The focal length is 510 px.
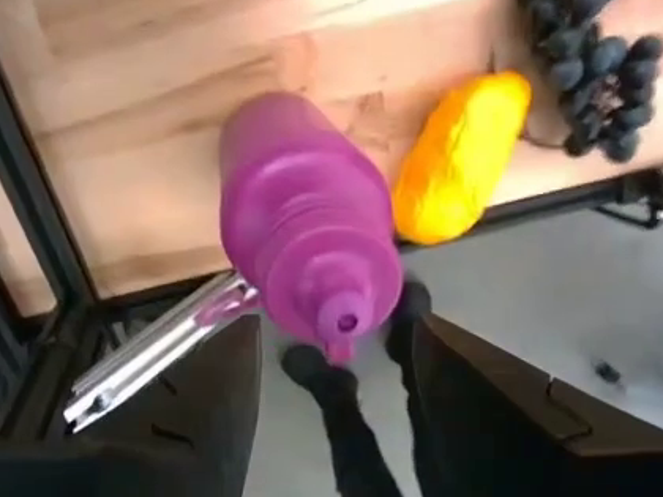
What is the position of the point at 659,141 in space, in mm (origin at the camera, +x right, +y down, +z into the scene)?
(232, -76, 377)

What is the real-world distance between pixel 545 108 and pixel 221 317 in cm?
25.3

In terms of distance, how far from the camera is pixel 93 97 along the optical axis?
0.936 feet

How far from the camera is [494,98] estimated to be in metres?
0.297

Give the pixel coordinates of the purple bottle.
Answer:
[307,231]

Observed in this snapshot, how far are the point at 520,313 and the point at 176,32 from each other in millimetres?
1435

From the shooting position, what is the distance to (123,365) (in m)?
0.278

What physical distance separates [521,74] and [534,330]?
4.500 ft

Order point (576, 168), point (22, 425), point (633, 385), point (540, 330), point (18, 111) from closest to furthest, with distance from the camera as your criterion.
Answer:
point (22, 425), point (18, 111), point (576, 168), point (540, 330), point (633, 385)

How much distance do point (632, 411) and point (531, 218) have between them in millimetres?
1766

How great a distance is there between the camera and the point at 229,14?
11.10 inches

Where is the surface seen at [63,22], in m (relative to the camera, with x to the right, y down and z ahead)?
(-0.146, -0.123, 0.265)

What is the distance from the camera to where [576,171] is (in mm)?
374

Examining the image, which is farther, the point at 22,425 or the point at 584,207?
the point at 584,207

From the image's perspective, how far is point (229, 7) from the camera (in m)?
0.280

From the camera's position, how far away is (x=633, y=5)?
1.076 feet

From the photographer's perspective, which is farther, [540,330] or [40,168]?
[540,330]

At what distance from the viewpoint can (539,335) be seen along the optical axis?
1.582m
